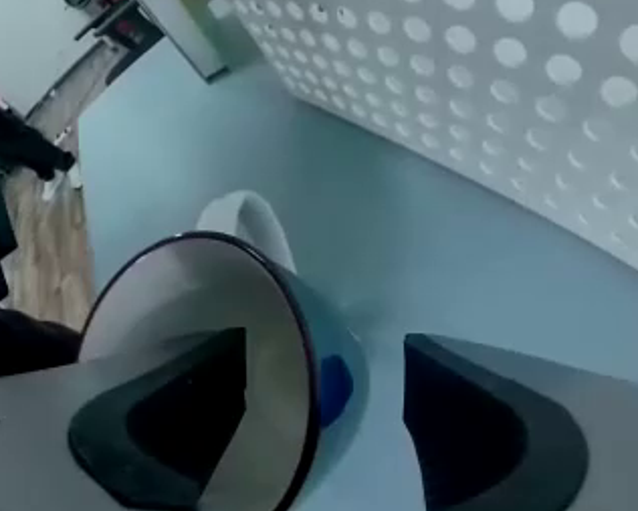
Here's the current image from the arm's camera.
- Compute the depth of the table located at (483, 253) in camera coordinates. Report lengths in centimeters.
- 15.1cm
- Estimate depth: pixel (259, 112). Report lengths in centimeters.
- 22.4cm
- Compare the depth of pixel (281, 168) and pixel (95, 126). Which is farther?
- pixel (95, 126)
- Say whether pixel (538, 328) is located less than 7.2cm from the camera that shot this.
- nope
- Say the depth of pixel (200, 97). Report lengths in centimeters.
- 25.9cm
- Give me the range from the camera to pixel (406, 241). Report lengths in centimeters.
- 16.5cm
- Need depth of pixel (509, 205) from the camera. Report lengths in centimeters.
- 14.8cm
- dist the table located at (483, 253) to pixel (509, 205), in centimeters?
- 3.0cm
